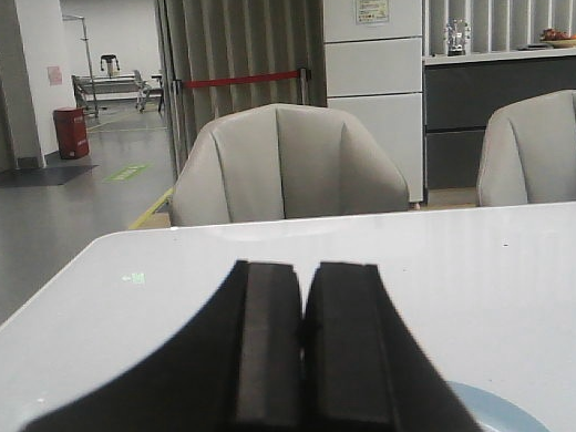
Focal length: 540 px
When you look at this photo, can you tell me which of the two, the spot at x=217, y=409 or the spot at x=256, y=168, is positioned farther away from the camera that took it?
Options: the spot at x=256, y=168 | the spot at x=217, y=409
the spot at x=256, y=168
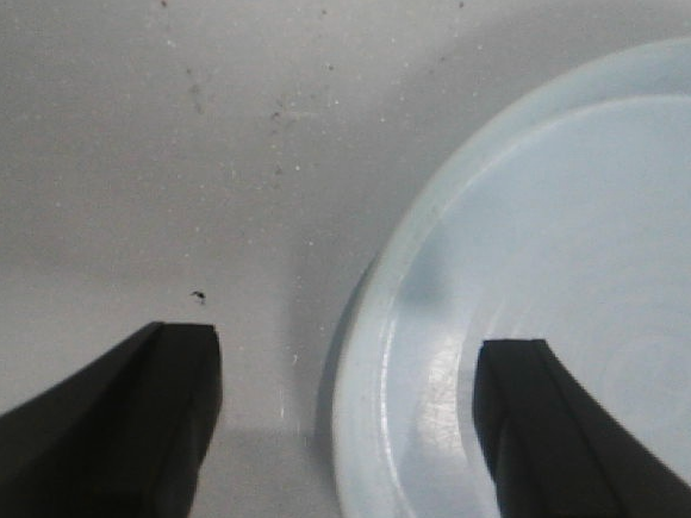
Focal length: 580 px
When you look at this photo, can you tell me which of the two, the spot at x=157, y=355 or the spot at x=82, y=151, is positioned farther away from the camera that took it?
Options: the spot at x=157, y=355 | the spot at x=82, y=151
the spot at x=82, y=151
